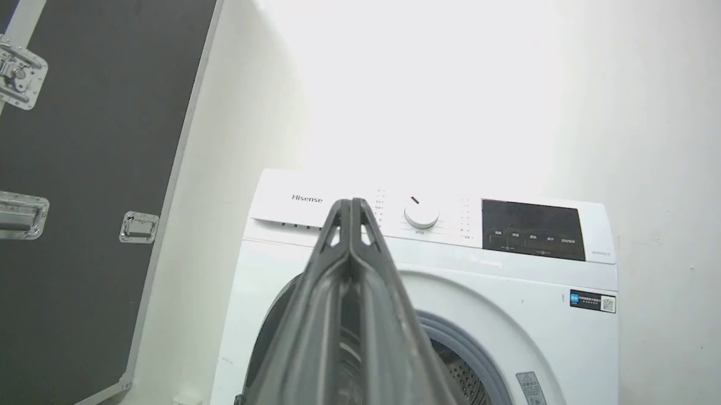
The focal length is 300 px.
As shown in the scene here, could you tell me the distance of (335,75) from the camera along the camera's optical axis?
967 mm

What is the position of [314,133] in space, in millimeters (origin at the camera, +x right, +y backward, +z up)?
(-149, -919, 217)

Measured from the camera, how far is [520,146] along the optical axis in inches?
33.63

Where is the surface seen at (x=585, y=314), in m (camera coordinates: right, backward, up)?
(0.322, -0.420, -0.162)

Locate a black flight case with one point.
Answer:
(64,191)

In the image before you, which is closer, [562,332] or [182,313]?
[562,332]

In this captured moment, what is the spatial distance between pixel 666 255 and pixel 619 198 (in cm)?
22.9

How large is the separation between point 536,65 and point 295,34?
80.9 centimetres

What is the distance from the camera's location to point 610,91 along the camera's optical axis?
89.9cm

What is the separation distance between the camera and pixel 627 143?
836 mm

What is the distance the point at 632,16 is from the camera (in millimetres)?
906

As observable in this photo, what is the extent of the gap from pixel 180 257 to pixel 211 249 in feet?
0.44

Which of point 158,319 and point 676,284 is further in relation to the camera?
point 158,319

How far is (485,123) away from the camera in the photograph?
0.88 metres

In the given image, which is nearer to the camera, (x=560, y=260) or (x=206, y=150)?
(x=560, y=260)

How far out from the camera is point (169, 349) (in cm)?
101.4

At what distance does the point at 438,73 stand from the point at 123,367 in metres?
1.48

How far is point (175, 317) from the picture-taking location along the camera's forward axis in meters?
1.03
